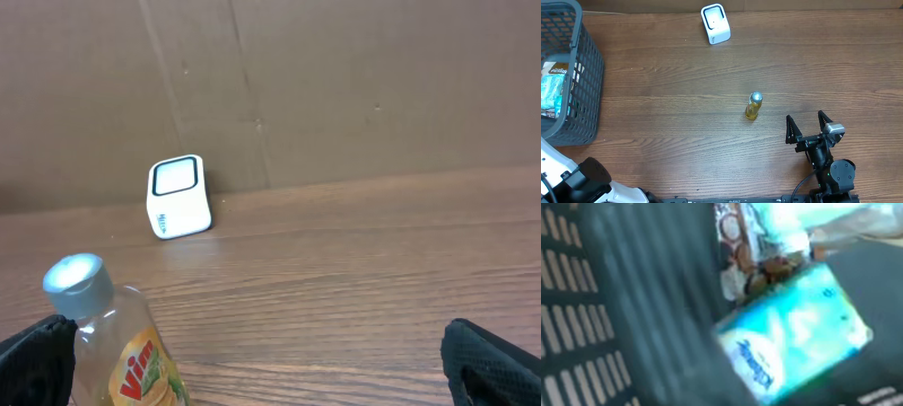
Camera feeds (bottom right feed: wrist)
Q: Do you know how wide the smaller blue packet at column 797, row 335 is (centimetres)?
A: I'd estimate 5.3 centimetres.
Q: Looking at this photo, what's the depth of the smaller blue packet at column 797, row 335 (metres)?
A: It's about 0.280 metres away.
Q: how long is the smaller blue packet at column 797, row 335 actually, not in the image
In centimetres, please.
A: Probably 7.5 centimetres.
